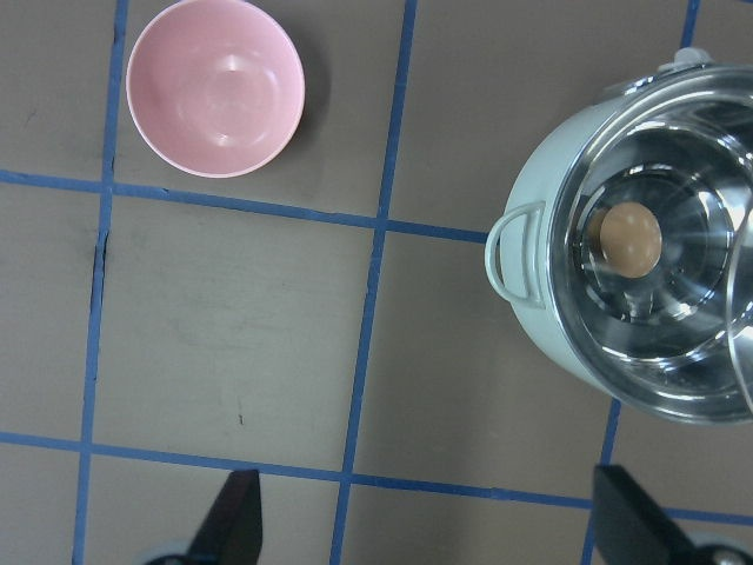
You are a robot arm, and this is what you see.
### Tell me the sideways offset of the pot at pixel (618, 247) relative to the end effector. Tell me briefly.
Just about 6.9 inches to the right.

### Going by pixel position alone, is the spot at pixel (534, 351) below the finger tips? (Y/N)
N.

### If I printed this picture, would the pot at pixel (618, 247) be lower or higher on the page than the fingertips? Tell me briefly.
In the picture, the pot at pixel (618, 247) appears higher than the fingertips.

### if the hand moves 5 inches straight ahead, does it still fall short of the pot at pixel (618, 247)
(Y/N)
Y

